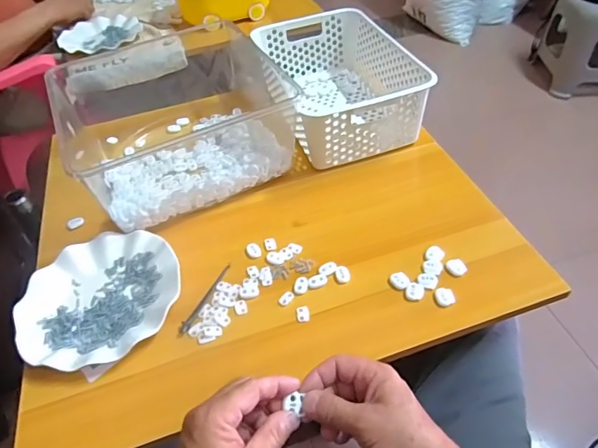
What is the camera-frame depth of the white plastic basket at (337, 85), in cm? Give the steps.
Edges: (320, 12), (383, 153)
Physical size parallel to the image plane: about 25.8 cm
Apparent size = sqrt((383 - 320)^2 + (153 - 12)^2) = 154 px
Focal length: about 470 px
Distance from the camera = focal length * physical size / apparent size = 470 * 25.8 / 154 = 78.7 cm
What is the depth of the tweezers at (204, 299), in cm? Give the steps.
Edges: (229, 265), (180, 334)
Physical size parallel to the image plane: about 10.1 cm
Apparent size = sqrt((229 - 180)^2 + (334 - 265)^2) = 85 px
Distance from the camera = focal length * physical size / apparent size = 470 * 10.1 / 85 = 55.8 cm
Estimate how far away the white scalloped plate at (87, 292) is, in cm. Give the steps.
Edges: (18, 301), (176, 300)
Physical size parallel to the image plane: about 18.8 cm
Apparent size = sqrt((176 - 18)^2 + (301 - 300)^2) = 158 px
Distance from the camera = focal length * physical size / apparent size = 470 * 18.8 / 158 = 55.9 cm
